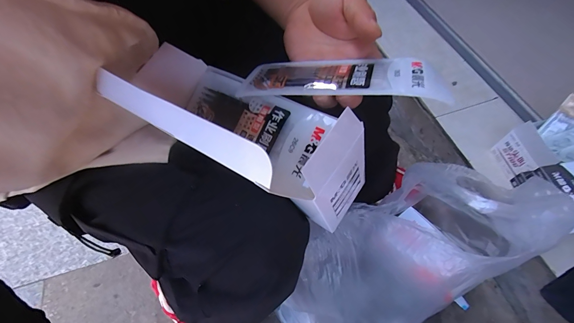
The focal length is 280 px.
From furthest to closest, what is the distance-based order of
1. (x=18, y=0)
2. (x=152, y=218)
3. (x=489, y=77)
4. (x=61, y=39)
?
(x=489, y=77)
(x=152, y=218)
(x=61, y=39)
(x=18, y=0)

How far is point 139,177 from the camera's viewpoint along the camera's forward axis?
10.04 inches

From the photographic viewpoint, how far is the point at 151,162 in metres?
0.258

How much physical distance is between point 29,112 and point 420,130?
70.6 centimetres

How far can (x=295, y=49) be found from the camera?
0.921 feet

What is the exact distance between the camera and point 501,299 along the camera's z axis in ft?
1.900

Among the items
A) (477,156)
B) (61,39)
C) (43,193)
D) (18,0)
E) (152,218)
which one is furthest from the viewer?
(477,156)

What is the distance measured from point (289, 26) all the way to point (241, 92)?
96 mm

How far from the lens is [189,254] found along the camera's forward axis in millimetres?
248

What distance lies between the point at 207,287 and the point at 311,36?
10.16 inches

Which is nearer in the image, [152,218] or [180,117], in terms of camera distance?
[180,117]

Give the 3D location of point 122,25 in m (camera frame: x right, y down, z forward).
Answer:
(-0.112, -0.093, 0.192)

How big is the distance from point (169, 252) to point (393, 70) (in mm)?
247

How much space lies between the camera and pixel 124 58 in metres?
0.211

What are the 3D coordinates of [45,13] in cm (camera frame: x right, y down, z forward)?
(-12.7, -7.8, 14.8)

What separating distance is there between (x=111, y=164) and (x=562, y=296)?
2.153 ft

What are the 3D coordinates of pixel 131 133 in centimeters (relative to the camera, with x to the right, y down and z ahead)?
(-14.4, -2.6, 26.1)

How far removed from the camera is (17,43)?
0.484 ft

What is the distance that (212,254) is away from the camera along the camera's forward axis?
24.5cm

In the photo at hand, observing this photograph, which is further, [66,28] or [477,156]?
[477,156]

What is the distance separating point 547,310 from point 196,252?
0.626 m

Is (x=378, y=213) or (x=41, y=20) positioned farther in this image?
(x=378, y=213)

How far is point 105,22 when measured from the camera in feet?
0.594
